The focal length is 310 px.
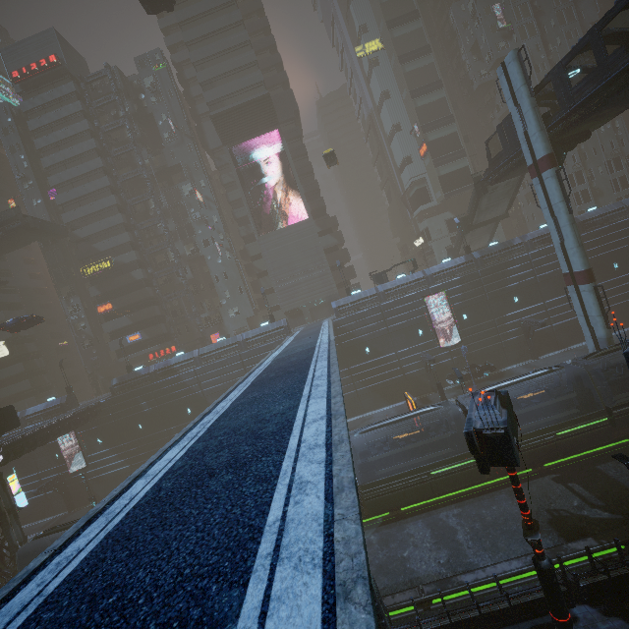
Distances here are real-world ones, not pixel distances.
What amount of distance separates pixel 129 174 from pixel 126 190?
300 centimetres

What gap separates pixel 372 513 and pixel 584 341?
33377 mm

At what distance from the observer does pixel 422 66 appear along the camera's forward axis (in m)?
52.3

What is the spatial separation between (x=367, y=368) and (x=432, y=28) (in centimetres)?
6018

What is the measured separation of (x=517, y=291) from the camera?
36844 mm

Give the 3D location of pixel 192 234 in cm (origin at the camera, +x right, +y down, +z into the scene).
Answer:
(-1984, -1299, 5100)

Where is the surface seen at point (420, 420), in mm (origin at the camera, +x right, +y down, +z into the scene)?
(8220, 8220, 24469)

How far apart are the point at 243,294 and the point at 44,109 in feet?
135

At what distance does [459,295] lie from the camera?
121 feet

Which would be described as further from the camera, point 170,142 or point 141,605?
point 170,142

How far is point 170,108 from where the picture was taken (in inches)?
1975

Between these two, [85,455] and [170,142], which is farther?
[170,142]

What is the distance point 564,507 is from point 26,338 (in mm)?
74324

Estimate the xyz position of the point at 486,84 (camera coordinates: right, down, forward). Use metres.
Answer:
(31.15, -41.86, 57.12)

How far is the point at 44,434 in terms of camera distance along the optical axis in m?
31.8

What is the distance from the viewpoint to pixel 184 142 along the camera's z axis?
50281 mm

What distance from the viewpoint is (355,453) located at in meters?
24.6

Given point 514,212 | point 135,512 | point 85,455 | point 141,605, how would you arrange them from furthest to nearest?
point 514,212 → point 85,455 → point 135,512 → point 141,605

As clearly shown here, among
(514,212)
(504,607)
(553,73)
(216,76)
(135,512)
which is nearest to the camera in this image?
(135,512)

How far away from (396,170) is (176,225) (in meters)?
42.0

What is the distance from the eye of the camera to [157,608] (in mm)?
2969

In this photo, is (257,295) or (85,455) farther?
(257,295)

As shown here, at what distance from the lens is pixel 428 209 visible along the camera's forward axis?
5719 cm
